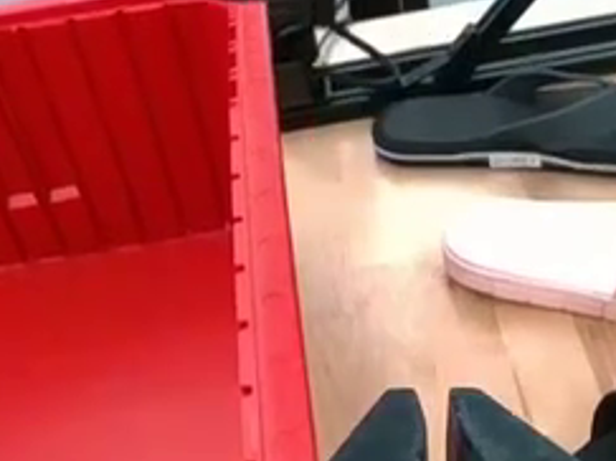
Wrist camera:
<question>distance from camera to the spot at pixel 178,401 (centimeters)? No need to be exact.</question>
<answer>About 53cm.</answer>
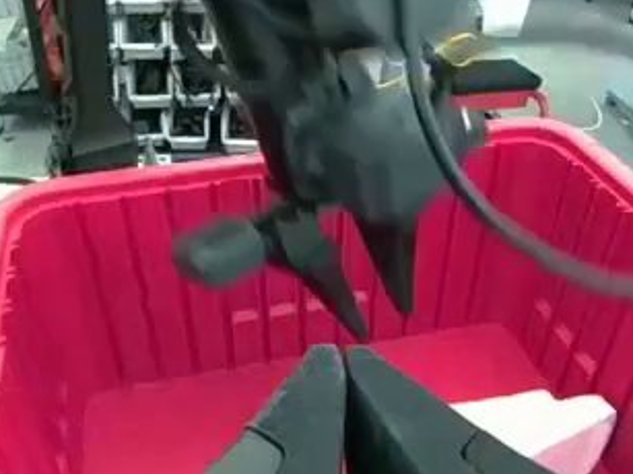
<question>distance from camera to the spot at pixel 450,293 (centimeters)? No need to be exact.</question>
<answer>About 60cm.</answer>
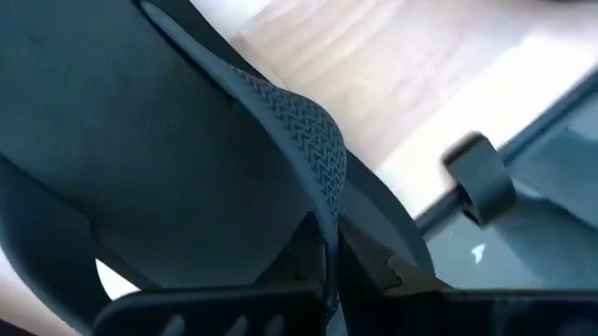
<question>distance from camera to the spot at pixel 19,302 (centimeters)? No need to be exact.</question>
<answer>About 16cm.</answer>
